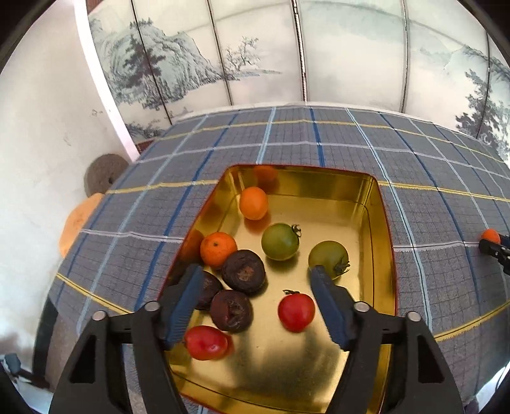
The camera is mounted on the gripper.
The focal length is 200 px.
distance the dark brown round fruit near [231, 309] to the orange fruit near [254, 203] (cm) ... 12
point-to-point distance the gold tin near [277, 370]–the dark purple fruit near [211, 286] (cm) ... 9
the orange fruit near [254, 203] breadth (cm) ... 3
the dark purple fruit near [211, 286] vs the orange fruit near [254, 203] farther ... orange fruit
the dark brown round fruit near [231, 309] camera distance (cm) ... 14
